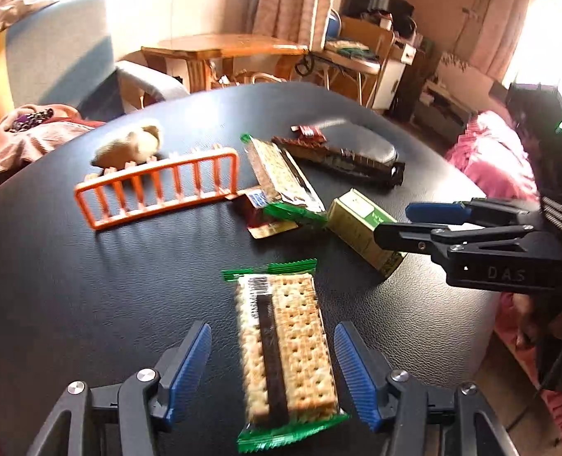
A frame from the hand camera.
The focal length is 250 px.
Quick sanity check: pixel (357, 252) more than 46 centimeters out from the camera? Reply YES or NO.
NO.
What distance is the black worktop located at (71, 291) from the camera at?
14.2 centimeters.
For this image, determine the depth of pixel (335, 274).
19.0 centimeters.
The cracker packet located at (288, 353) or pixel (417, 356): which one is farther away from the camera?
Pixel (417, 356).
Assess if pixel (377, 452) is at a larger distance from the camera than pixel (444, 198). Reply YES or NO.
NO.
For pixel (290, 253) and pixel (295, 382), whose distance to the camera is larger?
Pixel (290, 253).
